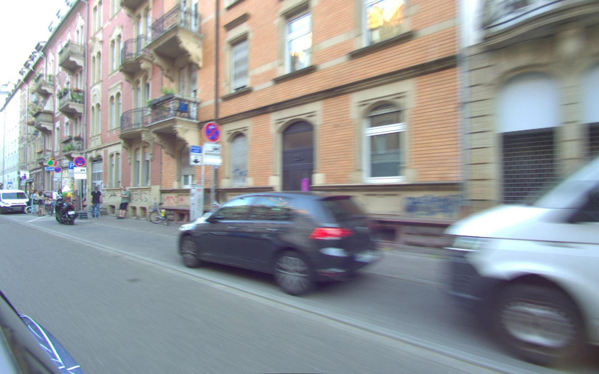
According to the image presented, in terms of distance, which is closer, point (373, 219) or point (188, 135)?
point (373, 219)

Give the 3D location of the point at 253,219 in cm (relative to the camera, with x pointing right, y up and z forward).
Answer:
(-67, -53, 496)

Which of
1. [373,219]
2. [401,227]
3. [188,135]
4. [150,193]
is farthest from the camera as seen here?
[150,193]

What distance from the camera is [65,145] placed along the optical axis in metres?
24.3

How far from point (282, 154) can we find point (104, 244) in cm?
583

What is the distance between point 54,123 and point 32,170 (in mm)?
8858

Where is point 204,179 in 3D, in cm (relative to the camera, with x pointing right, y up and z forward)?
(-360, 27, 1242)

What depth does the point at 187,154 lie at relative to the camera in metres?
13.9

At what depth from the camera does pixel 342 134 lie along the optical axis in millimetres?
8351

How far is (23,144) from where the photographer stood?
3965 centimetres

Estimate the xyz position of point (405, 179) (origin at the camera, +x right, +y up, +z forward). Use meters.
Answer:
(2.66, 0.15, 7.48)

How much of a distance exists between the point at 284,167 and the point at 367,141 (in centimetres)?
295

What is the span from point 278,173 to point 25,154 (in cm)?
4380

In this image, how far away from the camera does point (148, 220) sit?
13905 mm

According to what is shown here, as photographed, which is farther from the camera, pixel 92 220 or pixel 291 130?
pixel 92 220

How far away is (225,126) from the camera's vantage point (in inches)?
463

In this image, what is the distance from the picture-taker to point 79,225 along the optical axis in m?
14.5

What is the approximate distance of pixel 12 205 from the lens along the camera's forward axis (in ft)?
74.9

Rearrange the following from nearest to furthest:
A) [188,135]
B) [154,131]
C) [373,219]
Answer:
[373,219] → [188,135] → [154,131]

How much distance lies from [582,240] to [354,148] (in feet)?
19.5

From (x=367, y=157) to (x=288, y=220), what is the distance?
4462 millimetres

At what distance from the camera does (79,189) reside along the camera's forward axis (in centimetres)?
2441
